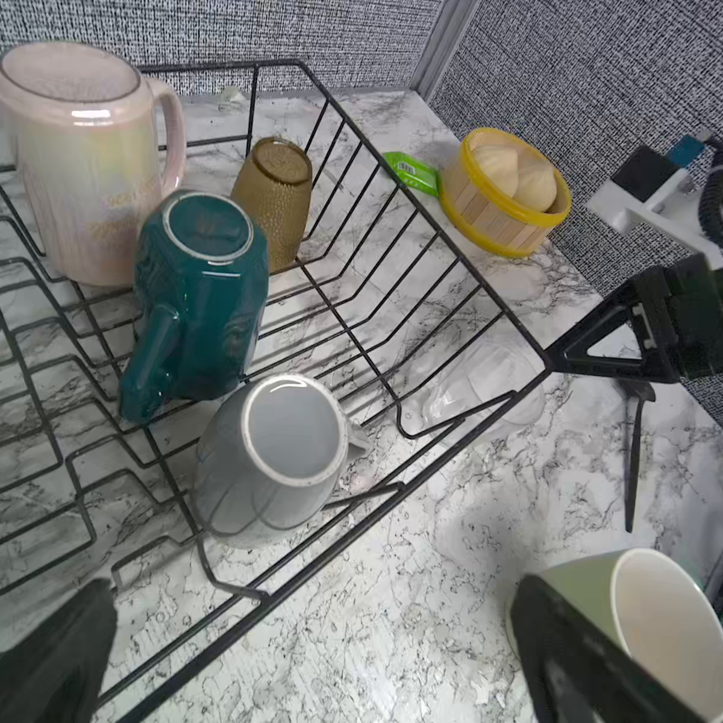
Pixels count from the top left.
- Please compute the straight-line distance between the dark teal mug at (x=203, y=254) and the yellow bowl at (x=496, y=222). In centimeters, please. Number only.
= 41
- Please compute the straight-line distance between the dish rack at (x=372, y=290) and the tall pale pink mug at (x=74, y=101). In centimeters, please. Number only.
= 28
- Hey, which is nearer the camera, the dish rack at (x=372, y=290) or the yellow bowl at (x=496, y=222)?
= dish rack
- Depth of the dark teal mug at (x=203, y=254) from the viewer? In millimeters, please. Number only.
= 201
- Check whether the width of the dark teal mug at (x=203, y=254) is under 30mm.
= no
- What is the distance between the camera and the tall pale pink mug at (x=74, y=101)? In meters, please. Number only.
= 0.21
